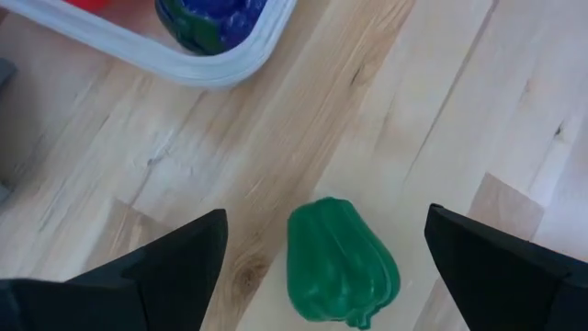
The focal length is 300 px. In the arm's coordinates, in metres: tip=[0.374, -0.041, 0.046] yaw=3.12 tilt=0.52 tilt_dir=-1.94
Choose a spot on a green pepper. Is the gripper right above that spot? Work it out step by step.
Green pepper: pixel (340, 265)
Going straight down, the gripper lands at: (309, 218)
Error right in the picture ≈ 0.010 m
Error up in the picture ≈ -0.018 m
Picture right, in the arm's axes = (cos(yaw), sin(yaw)) = (cos(3.12), sin(3.12)) = (-1.000, 0.022)
Picture up, in the arm's axes = (-sin(yaw), cos(yaw)) = (-0.022, -1.000)
Move = error right × picture right + error up × picture up = 0.010 × (-1.000, 0.022) + (-0.018) × (-0.022, -1.000) = (-0.010, 0.018) m
Goal = tip + move = (0.374, -0.041) + (-0.010, 0.018) = (0.364, -0.023) m
Length of the move = √((-0.010)² + 0.018²) = 0.021 m
Lined up (within 0.02 m)? 0.021 ≥ 0.02, so no
